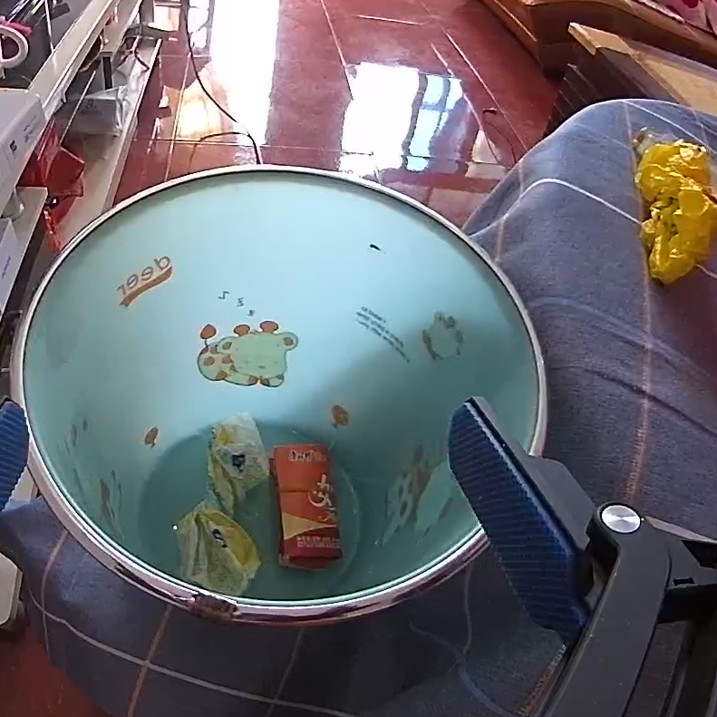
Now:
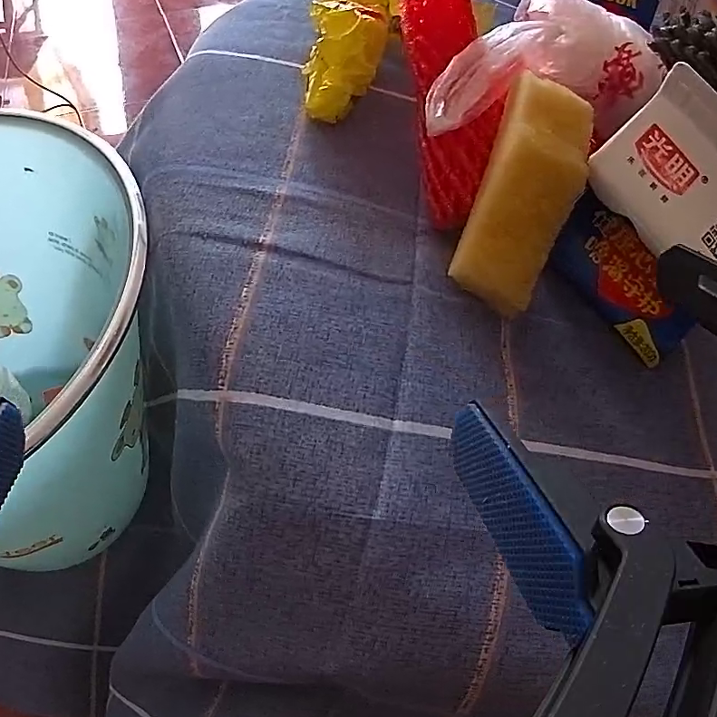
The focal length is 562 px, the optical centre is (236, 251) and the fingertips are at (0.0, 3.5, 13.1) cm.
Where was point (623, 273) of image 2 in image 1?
out of view
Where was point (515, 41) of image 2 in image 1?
out of view
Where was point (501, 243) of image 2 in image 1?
out of view
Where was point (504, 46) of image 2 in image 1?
out of view
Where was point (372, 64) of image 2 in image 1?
[708, 245]
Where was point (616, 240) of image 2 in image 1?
out of view
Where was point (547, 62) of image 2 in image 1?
out of view
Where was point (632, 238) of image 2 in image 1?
out of view
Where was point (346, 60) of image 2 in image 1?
[696, 239]
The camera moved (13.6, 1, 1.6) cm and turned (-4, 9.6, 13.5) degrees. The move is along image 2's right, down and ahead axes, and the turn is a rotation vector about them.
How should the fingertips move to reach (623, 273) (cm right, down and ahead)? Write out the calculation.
Match in image 1: out of view, so can't triangulate
Estimated depth ≈ 17.4 cm
Right of the camera ≈ 14.5 cm
Down from the camera ≈ 0.8 cm
Offset = (right, down, depth) - fingertips = (14.5, 0.8, 17.4) - (0.0, 3.5, 13.1) = (14.5, -2.7, 4.3) cm
Would the fingertips close on that exact spot? no
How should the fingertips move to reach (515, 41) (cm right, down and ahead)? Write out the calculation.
Match in image 1: out of view, so can't triangulate
Estimated depth ≈ 19.7 cm
Right of the camera ≈ 11.4 cm
Down from the camera ≈ -8.6 cm
Offset = (right, down, depth) - fingertips = (11.4, -8.6, 19.7) - (0.0, 3.5, 13.1) = (11.4, -12.1, 6.6) cm
Would the fingertips close on that exact spot? no
